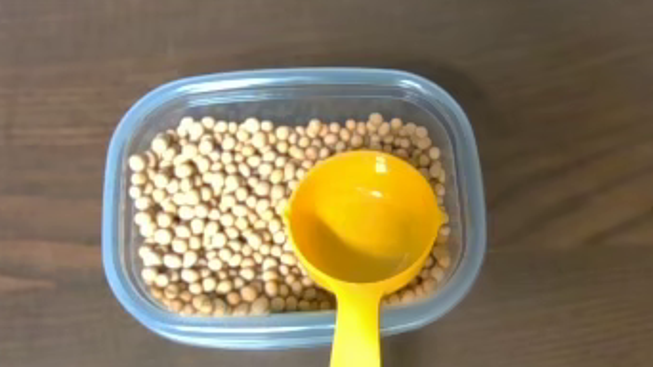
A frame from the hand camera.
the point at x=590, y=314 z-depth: 0.313 m
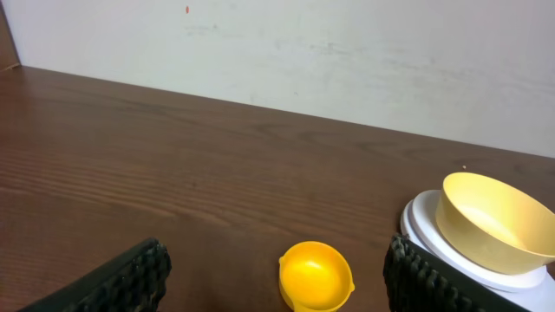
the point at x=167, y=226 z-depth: 0.301 m
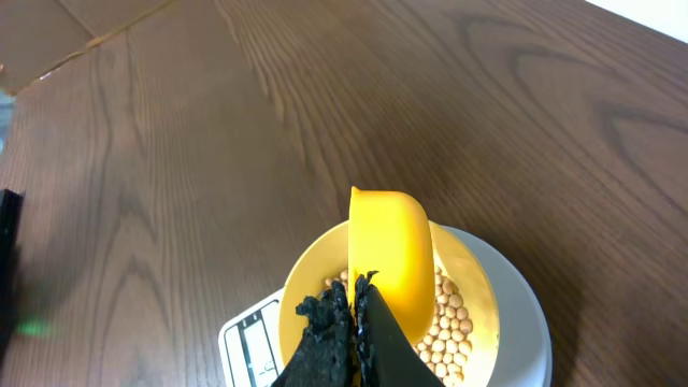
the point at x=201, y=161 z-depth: 0.425 m
